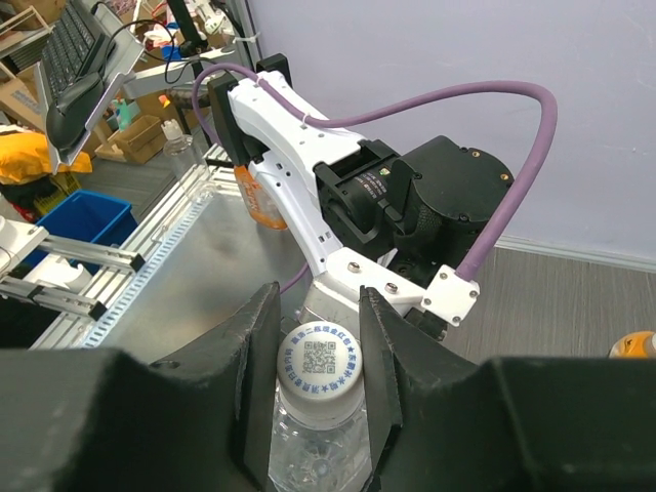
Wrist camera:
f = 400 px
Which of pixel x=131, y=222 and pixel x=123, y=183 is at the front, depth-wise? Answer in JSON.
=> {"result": "pixel x=131, y=222"}
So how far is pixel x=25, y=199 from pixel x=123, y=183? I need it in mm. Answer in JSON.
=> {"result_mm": 507}
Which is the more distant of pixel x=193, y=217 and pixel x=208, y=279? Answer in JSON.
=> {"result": "pixel x=193, y=217"}
